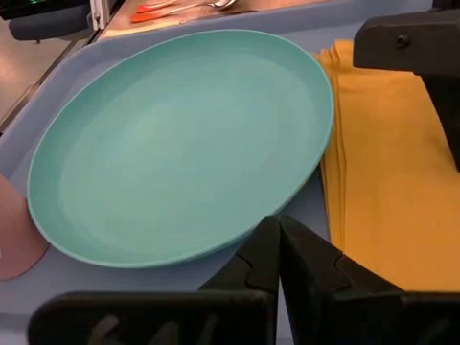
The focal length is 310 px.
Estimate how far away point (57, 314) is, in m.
0.035
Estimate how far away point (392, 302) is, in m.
0.038
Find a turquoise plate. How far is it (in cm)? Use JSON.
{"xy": [179, 152], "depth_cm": 26.5}
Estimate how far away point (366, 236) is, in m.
0.185
